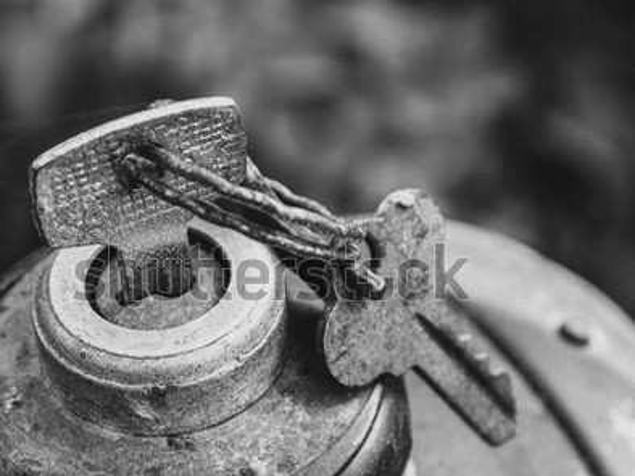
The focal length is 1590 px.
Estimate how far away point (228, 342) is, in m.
0.173
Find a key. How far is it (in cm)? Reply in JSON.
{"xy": [413, 323], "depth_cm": 18.9}
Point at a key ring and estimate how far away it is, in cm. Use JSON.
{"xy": [266, 199], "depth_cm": 16.8}
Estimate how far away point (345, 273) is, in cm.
18.1
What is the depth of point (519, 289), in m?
0.249
